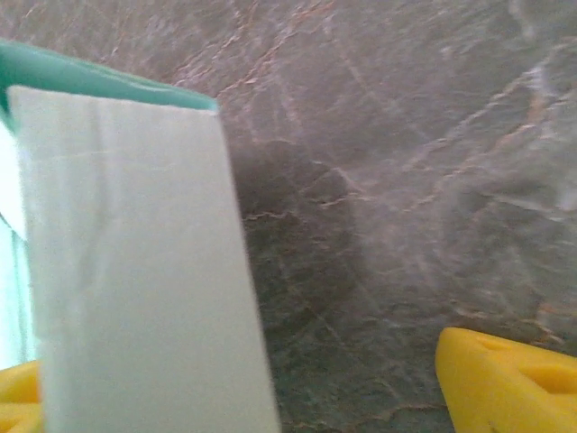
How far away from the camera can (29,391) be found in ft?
0.233

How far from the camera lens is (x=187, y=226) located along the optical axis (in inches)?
2.81

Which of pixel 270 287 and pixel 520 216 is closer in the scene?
pixel 520 216

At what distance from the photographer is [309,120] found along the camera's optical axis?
11.6 centimetres

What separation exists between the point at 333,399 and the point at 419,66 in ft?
0.337

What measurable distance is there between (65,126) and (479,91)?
0.096m

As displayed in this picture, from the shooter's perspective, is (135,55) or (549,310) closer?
(549,310)

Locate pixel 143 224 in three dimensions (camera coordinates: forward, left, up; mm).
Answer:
(66, 28, -2)

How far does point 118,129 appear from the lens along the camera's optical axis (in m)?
0.069

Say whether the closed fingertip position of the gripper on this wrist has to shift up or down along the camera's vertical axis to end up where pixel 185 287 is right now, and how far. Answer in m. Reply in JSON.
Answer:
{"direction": "up", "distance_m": 0.021}

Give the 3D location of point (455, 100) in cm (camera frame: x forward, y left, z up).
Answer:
(9.5, -4.4, 3.1)

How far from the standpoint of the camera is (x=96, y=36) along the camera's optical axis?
0.571 feet

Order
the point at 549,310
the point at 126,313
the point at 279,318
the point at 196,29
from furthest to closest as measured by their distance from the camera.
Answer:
1. the point at 196,29
2. the point at 279,318
3. the point at 549,310
4. the point at 126,313

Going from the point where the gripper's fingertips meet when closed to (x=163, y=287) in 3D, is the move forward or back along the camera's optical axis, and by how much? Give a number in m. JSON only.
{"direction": "back", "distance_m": 0.028}

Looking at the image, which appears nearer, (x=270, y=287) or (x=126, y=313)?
(x=126, y=313)

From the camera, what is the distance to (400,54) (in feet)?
0.335

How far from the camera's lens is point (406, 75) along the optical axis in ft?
0.332

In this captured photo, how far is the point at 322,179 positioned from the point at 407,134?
0.029m

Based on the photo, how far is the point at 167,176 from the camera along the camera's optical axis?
0.236ft

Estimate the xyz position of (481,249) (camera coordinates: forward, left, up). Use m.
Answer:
(0.091, -0.049, -0.009)

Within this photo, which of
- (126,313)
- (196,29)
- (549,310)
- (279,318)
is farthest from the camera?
(196,29)

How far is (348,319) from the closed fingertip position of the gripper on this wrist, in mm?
22

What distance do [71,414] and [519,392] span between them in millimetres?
75

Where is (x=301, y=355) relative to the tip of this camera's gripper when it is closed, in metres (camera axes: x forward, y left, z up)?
(0.021, -0.003, -0.011)

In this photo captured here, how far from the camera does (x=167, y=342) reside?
63mm

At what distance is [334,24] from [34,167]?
0.310 ft

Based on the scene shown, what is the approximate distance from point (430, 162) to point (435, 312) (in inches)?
1.62
